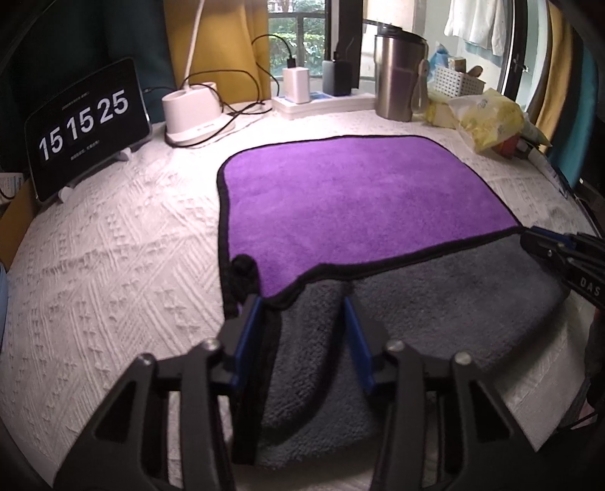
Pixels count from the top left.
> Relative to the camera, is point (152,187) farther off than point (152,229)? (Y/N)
Y
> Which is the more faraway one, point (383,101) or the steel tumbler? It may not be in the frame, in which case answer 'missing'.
Point (383,101)
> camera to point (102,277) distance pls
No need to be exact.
14 cm
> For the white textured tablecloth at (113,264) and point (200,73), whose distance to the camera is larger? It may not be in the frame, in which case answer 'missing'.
Point (200,73)
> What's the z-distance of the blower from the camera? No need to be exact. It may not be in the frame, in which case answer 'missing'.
missing
